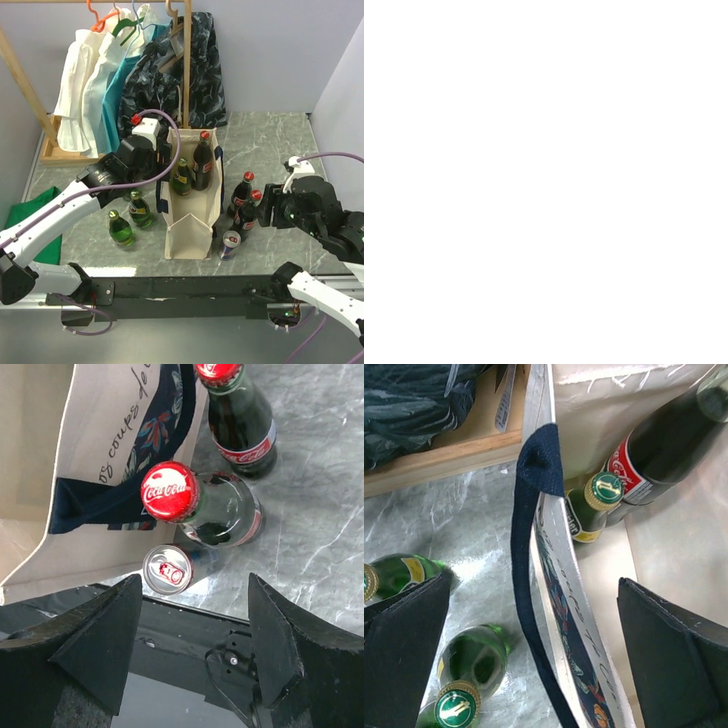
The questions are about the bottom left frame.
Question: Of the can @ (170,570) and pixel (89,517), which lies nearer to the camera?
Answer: pixel (89,517)

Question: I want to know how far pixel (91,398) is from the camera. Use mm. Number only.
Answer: 197

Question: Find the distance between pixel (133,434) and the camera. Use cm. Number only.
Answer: 27.0

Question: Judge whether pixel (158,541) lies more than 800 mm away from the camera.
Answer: Nope.

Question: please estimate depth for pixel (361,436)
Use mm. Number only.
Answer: 353

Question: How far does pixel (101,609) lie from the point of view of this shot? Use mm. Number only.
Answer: 99

